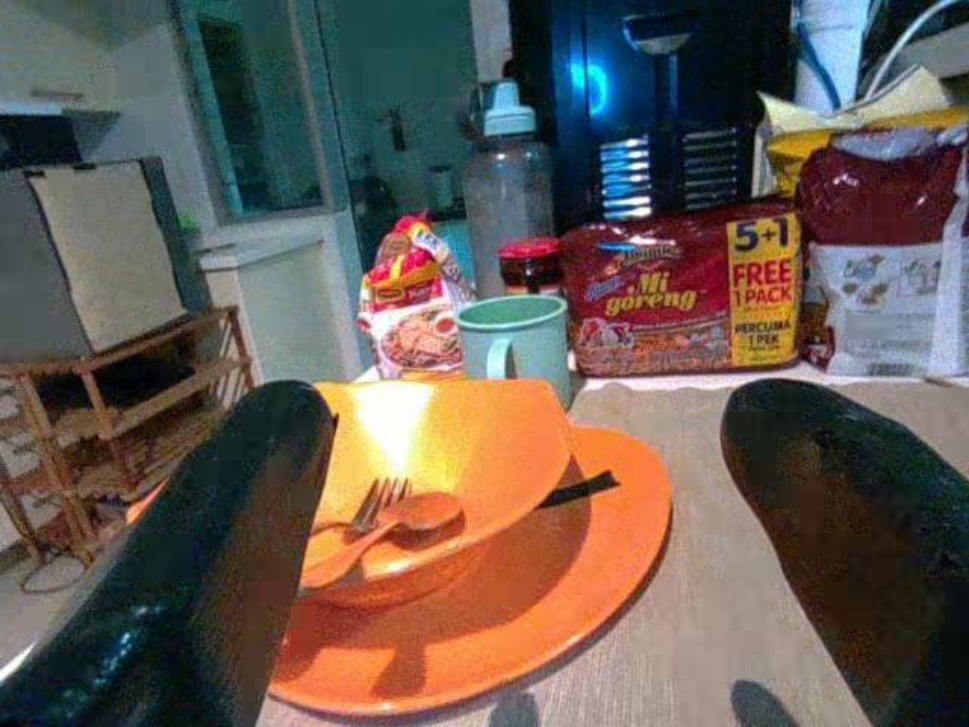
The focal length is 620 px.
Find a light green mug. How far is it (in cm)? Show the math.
Position in the image: (512, 333)
Endpoints: (464, 356), (567, 350)
Apparent size = √((567 − 464)² + (356 − 350)²) = 103 px
True size ≈ 7.1 cm
Depth = focal length × true size / apparent size = 620 × 7.1 / 103 = 42.7 cm
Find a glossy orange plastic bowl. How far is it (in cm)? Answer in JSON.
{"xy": [489, 443], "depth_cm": 32.4}
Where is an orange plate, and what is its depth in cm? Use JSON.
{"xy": [553, 576], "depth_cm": 26.2}
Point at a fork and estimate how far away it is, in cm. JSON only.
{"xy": [388, 491], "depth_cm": 33.1}
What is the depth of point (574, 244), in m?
0.48
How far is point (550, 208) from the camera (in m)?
0.59
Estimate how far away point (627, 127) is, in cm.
60.9
